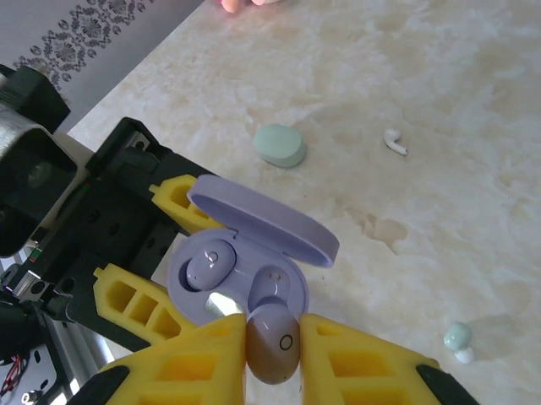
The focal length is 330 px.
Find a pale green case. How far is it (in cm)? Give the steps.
Pixel: (281, 146)
Edges: (254, 136), (305, 153)
Size in pixels = √((305 − 254)² + (153 − 136)²) = 54 px
Physical size ≈ 6.1 cm
Distance from the camera = focal length × physical size ÷ size in pixels = 330 × 6.1 ÷ 54 = 37.3 cm
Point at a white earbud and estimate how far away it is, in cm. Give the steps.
Pixel: (392, 141)
Edges: (388, 128), (399, 154)
Size in pixels = √((399 − 388)² + (154 − 128)²) = 28 px
Physical size ≈ 2.9 cm
Distance from the camera = focal length × physical size ÷ size in pixels = 330 × 2.9 ÷ 28 = 34.2 cm
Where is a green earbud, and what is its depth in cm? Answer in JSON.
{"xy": [456, 340], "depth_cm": 23.6}
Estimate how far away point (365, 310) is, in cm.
27.9
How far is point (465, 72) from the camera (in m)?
0.34
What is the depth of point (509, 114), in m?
0.31
